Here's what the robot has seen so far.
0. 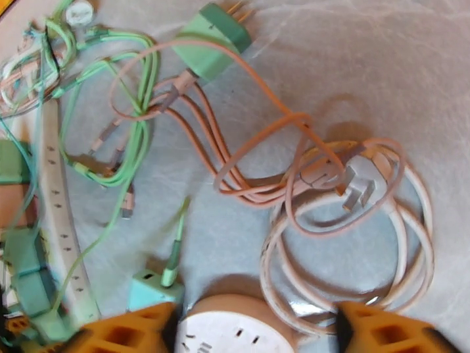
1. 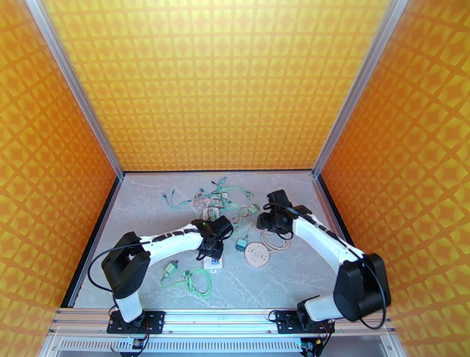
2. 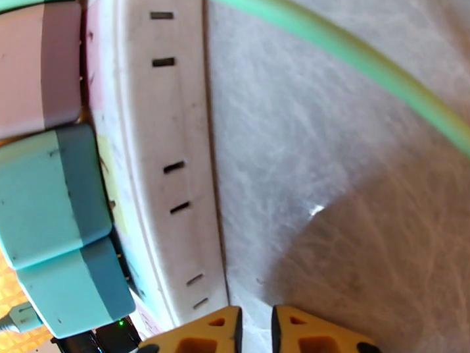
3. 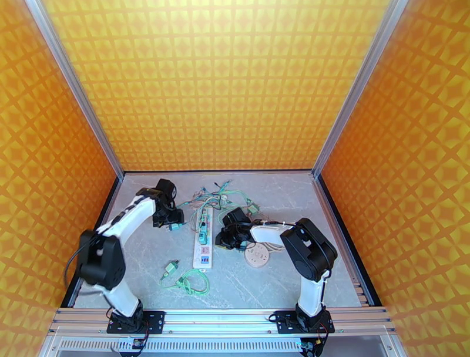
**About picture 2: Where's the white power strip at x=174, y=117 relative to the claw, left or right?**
Left

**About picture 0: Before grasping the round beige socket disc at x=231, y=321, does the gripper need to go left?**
Yep

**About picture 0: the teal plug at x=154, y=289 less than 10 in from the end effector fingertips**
Yep

